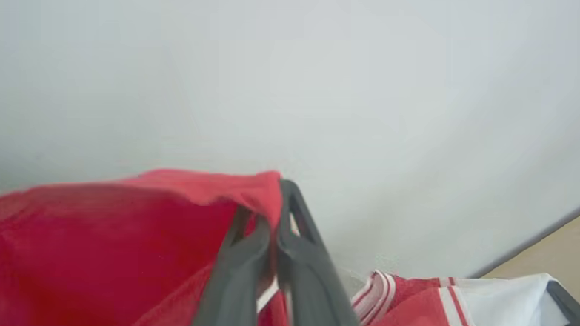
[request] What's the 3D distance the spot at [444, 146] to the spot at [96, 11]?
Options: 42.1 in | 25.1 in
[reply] 25.1 in
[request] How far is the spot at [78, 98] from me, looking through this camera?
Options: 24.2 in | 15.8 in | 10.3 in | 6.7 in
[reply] 15.8 in
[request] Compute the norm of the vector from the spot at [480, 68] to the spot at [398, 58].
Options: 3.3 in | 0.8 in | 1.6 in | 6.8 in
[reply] 6.8 in
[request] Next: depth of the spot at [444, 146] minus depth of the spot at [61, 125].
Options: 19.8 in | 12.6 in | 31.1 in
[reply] 12.6 in
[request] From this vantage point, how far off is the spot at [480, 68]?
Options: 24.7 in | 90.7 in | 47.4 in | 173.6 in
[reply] 24.7 in
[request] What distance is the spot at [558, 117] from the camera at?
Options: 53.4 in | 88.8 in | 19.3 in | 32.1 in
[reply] 32.1 in
